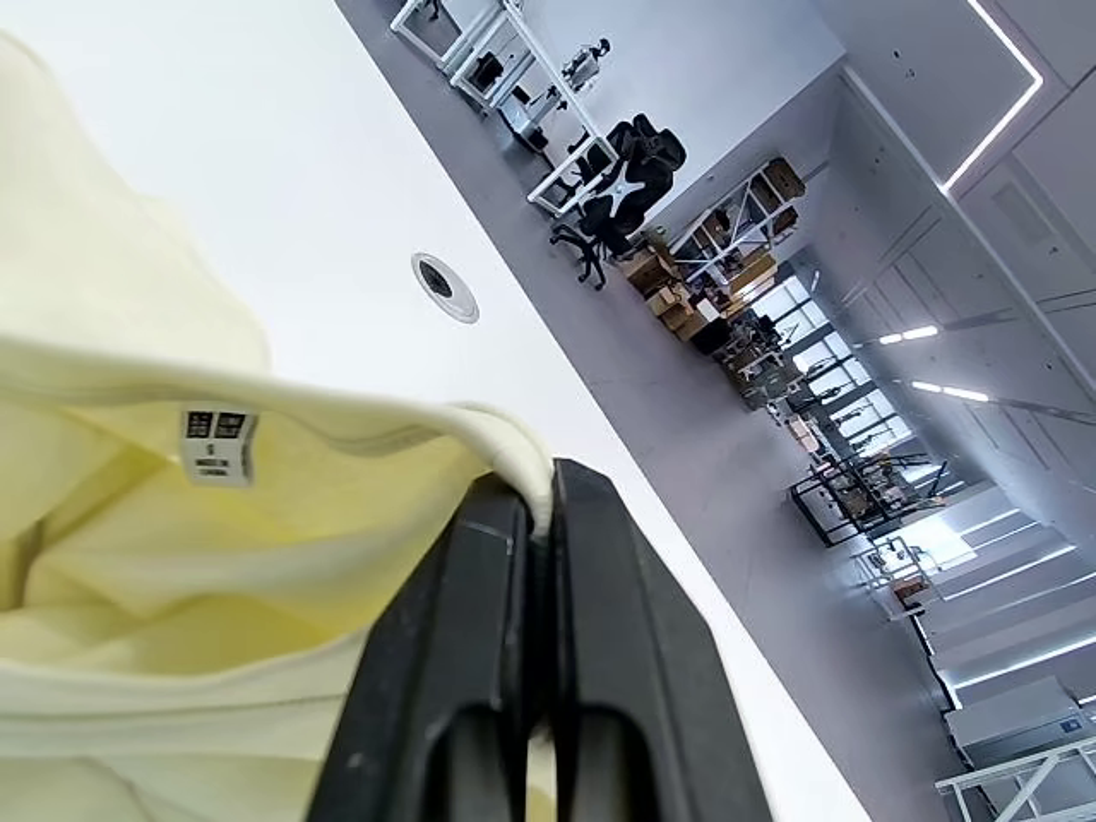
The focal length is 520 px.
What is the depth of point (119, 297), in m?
0.139
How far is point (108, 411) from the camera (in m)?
0.105
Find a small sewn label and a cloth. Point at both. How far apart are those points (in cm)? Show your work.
Small sewn label: at (218, 432), depth ≈ 9.9 cm
Cloth: at (184, 620), depth ≈ 11.5 cm
Gap across the image ≈ 4.5 cm
Depth gap = 11.5 - 9.9 = 1.6 cm
Total distance = sqrt(gap across the image^2 + depth gap^2) = sqrt(4.5^2 + 1.6^2) = 4.8 cm
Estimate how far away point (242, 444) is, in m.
0.100
